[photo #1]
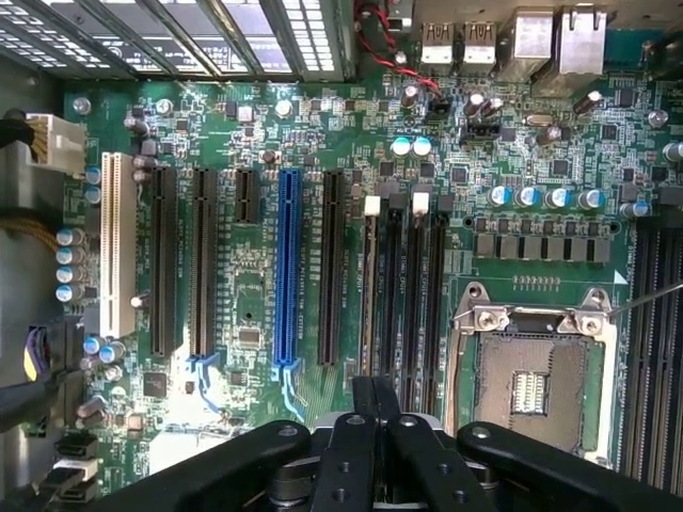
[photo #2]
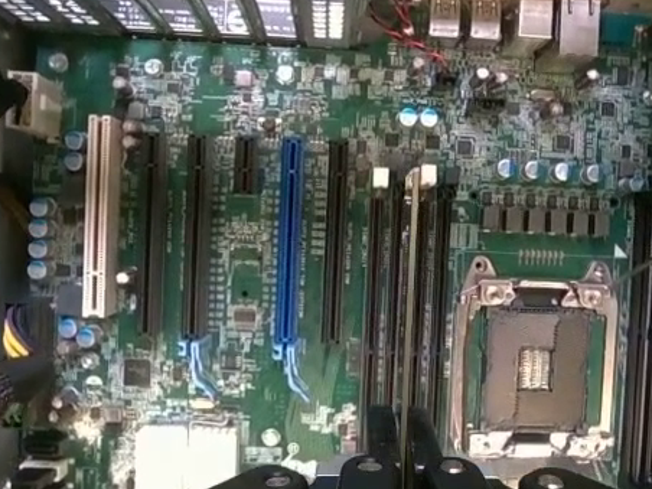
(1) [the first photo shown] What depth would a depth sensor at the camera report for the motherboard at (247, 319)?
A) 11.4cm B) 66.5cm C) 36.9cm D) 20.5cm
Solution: D)
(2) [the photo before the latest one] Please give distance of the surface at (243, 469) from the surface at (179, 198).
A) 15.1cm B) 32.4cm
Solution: A)
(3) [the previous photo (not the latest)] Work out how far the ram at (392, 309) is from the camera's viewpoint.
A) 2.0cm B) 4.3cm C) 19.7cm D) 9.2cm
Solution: C)
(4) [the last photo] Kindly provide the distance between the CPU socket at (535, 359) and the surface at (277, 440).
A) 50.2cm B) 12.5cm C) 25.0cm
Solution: B)
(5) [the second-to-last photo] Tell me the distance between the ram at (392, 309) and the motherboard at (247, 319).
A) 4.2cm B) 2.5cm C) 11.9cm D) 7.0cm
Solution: D)
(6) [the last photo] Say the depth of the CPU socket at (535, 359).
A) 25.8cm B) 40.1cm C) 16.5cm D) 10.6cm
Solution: A)
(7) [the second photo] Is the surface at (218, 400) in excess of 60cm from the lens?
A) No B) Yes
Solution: A)
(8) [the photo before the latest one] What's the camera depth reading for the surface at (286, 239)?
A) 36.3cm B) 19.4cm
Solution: B)
